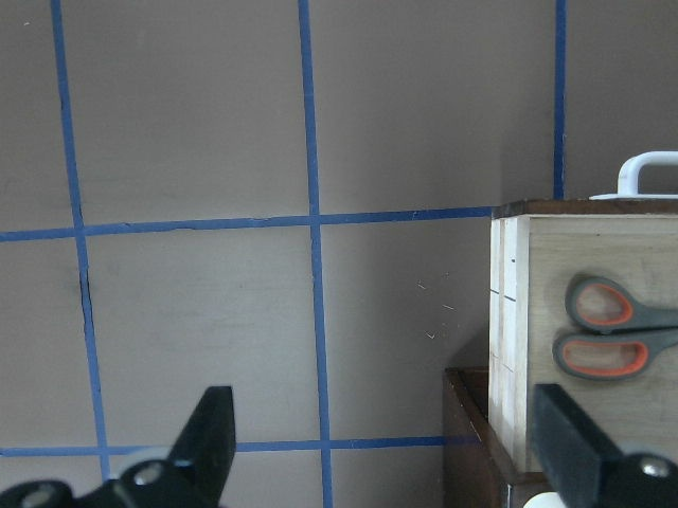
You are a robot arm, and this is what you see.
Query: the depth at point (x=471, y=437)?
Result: 40.2 cm.
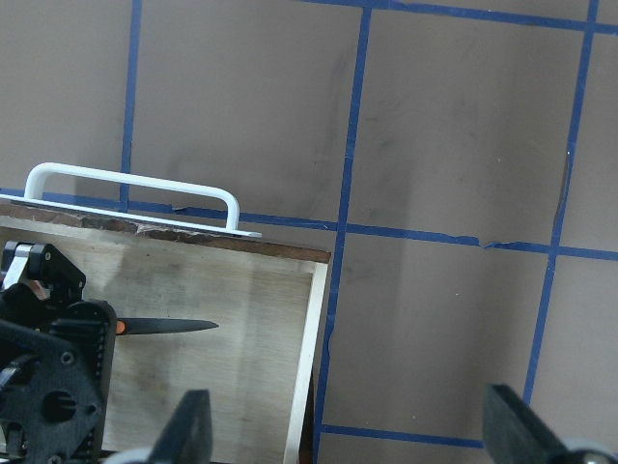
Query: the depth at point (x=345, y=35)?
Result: 47.4 cm.
